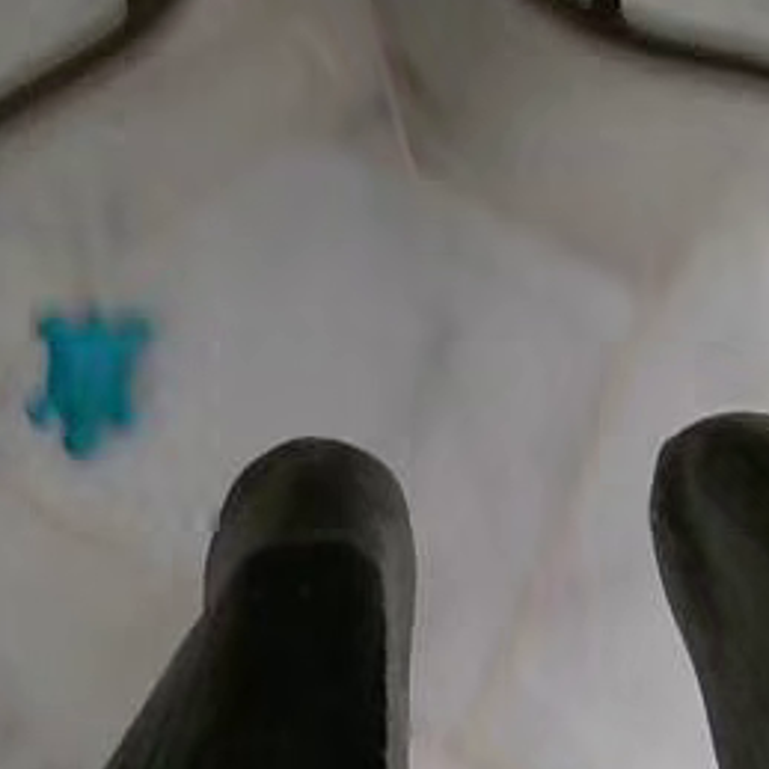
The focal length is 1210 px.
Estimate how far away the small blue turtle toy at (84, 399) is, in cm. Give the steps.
Physical span ≈ 9.1 cm
Opposite edges: (78, 459), (95, 311)
Span in the image = √((95 - 78)² + (459 - 311)²) = 149 px
Depth = focal length × physical span / span in the image = 1210 × 9.1 / 149 = 73.9 cm
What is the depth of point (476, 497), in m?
0.694
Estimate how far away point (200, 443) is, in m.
0.715
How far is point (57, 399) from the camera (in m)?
0.726
